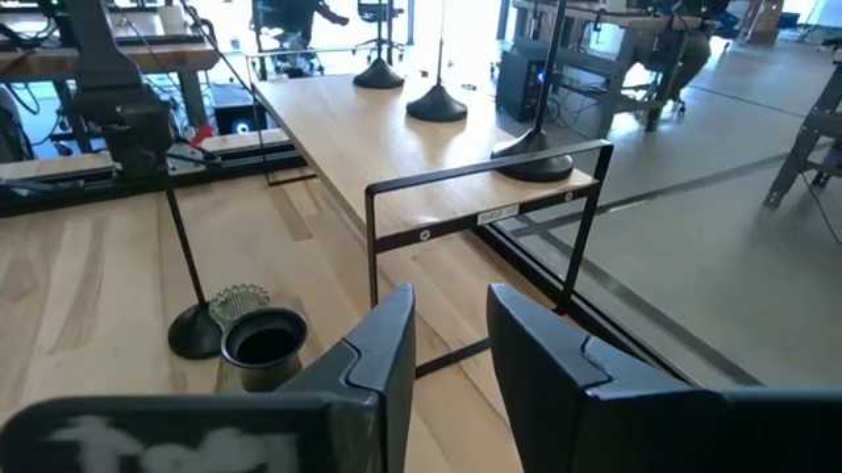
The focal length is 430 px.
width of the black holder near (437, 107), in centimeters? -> 5.9 centimeters
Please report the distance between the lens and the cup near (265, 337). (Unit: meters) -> 0.176 meters
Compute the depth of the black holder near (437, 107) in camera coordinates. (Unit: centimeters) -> 45.4 centimeters
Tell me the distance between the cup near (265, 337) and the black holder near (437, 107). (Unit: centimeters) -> 34.0 centimeters
